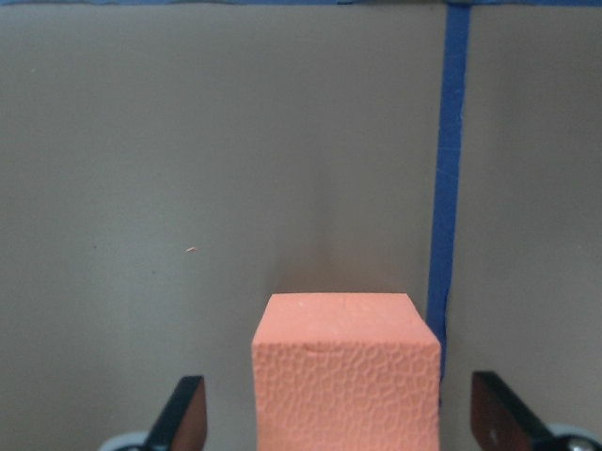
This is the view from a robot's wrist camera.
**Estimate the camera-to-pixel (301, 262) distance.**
roughly 19.3 centimetres

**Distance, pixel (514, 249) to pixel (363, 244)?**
roughly 6.5 centimetres

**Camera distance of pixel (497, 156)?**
roughly 18.6 centimetres

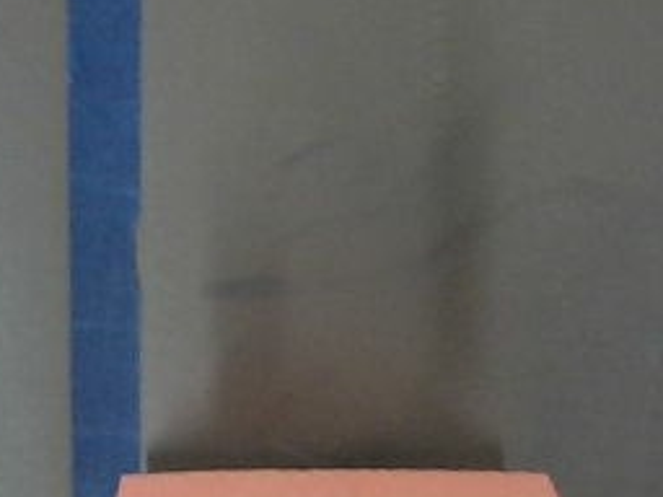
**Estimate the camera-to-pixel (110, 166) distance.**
roughly 16.6 centimetres

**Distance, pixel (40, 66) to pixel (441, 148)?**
roughly 5.6 centimetres

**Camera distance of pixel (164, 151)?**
roughly 16.6 centimetres

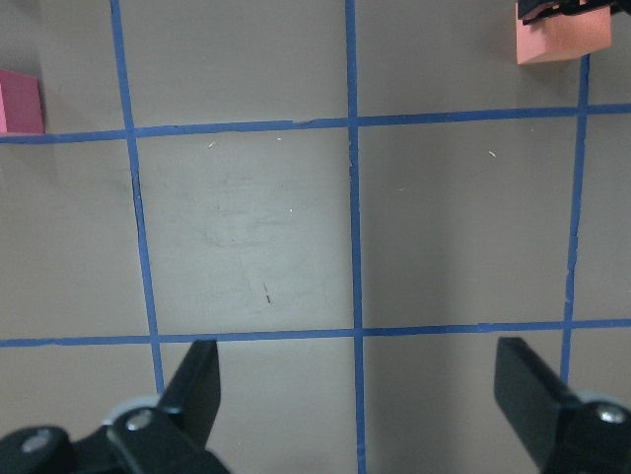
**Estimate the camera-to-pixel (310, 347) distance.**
roughly 52.1 centimetres

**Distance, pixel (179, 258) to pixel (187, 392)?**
roughly 41.7 centimetres

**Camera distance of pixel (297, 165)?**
roughly 49.3 centimetres

